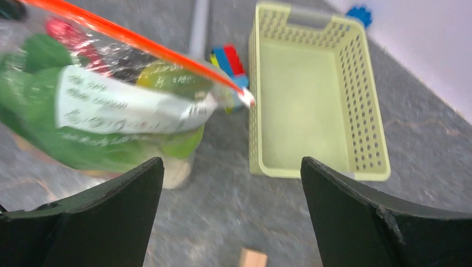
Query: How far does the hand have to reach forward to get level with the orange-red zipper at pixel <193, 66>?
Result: 0.079 m
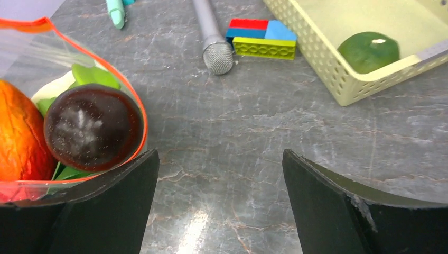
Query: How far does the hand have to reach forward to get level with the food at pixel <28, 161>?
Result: 0.012 m
